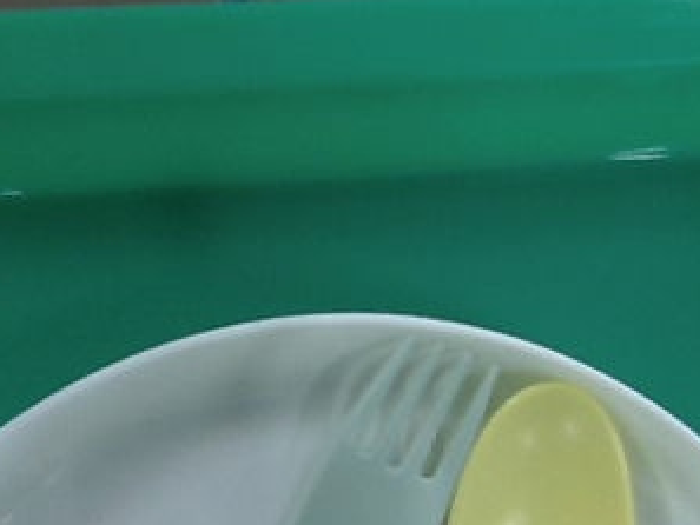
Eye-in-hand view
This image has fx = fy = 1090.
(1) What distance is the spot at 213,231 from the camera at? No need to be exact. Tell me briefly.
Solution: Somewhere near 0.20 m.
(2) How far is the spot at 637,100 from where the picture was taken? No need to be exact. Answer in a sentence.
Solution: Its depth is about 0.19 m.
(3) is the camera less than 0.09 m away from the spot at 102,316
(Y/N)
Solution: N
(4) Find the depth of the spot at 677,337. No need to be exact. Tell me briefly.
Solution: Approximately 0.20 m.
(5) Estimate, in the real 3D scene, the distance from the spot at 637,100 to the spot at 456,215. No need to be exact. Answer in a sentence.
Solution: My estimate is 0.04 m.
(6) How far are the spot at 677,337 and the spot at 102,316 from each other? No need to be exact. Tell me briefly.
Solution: 0.11 m or so.
